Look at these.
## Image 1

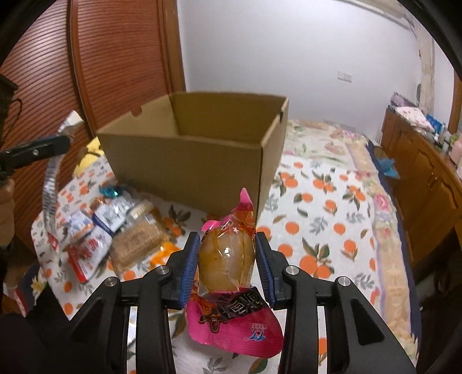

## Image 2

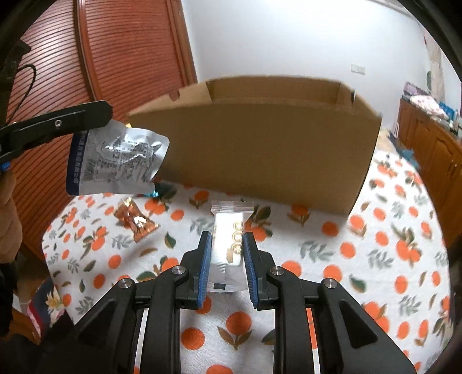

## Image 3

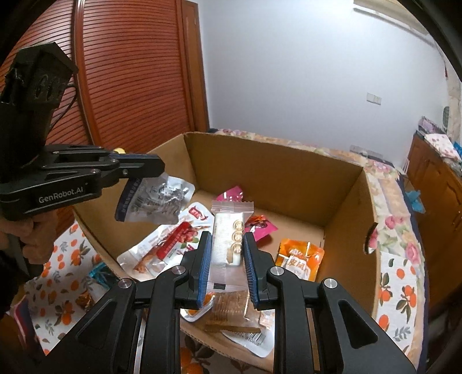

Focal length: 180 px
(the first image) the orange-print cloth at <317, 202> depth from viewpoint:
26.3 centimeters
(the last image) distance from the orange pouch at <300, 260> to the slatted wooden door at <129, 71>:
100.8 centimeters
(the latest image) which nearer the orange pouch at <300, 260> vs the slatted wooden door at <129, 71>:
The orange pouch
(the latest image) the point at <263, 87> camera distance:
166.4 centimeters
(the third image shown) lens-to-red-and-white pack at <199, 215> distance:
29.5 centimeters
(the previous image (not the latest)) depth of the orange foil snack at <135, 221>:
21.1 centimeters
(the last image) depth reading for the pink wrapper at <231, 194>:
29.9 centimeters
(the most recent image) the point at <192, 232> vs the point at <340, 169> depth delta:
5.6 centimeters
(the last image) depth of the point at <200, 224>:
27.4 centimeters
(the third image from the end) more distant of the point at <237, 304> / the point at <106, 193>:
The point at <106, 193>
